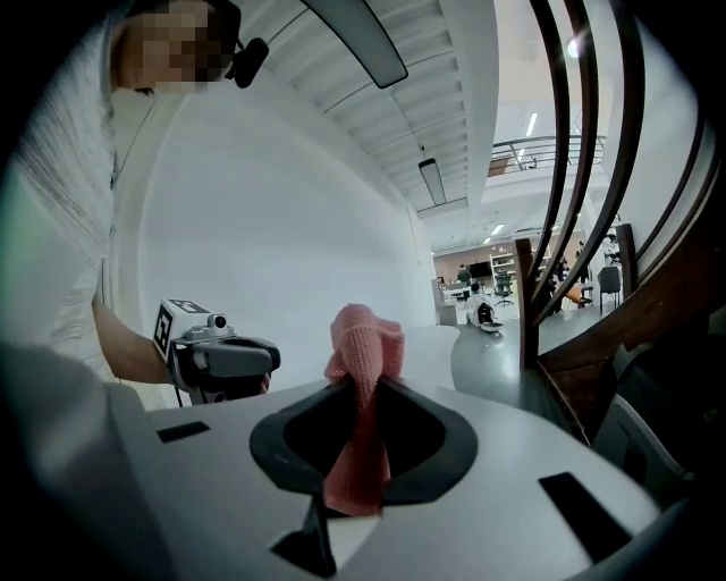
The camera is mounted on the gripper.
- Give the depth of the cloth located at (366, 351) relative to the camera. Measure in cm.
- roughly 9.8 cm
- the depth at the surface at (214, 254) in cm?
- roughly 43.2 cm
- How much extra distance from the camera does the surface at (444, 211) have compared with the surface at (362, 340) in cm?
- roughly 323.3 cm
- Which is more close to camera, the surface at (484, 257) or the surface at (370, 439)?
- the surface at (370, 439)
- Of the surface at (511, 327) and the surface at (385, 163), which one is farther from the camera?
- the surface at (511, 327)
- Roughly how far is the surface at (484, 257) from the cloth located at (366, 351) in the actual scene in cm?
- roughly 765.9 cm
